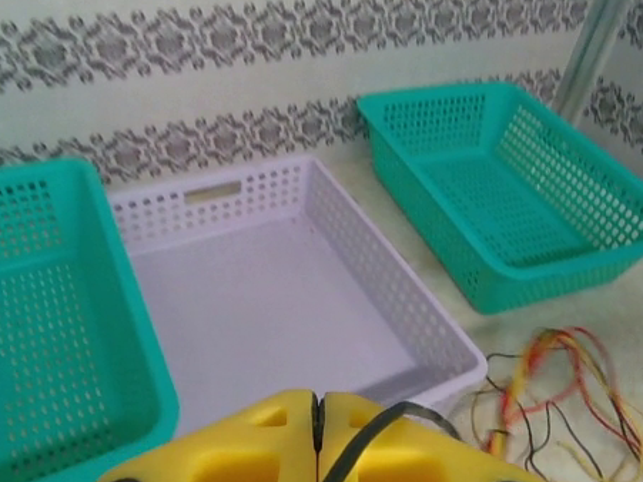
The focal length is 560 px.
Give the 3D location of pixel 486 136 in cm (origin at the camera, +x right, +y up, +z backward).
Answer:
(24.8, 15.8, -83.9)

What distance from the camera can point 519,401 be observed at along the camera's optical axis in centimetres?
54.0

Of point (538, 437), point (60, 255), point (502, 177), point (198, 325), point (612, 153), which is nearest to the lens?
point (538, 437)

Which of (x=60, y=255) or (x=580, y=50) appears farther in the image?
(x=580, y=50)

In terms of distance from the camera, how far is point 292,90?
693 mm

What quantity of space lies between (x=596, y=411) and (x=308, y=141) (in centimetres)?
46.1

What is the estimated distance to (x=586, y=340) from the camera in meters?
0.605

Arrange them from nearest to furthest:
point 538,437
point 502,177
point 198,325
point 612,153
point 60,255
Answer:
point 538,437 < point 198,325 < point 60,255 < point 502,177 < point 612,153

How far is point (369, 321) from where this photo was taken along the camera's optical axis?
23.27 inches

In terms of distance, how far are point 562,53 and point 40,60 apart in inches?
28.88

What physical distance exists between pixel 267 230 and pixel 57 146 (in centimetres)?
25.3

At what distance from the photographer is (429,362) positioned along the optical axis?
0.536m

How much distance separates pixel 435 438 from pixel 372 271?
523 mm

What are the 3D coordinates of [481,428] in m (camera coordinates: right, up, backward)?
(0.144, -0.169, -0.515)

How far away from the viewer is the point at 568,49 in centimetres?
85.7

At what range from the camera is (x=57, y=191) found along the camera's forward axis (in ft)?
1.890

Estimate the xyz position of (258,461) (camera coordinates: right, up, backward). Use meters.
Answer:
(-0.008, -0.028, -0.073)

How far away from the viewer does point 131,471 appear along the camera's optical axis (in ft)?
0.221

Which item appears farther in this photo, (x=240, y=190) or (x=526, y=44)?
(x=526, y=44)

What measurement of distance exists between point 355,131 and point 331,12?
182mm

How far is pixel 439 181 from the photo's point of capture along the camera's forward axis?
0.786m

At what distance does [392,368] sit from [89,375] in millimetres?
283

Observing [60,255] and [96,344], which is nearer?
[96,344]
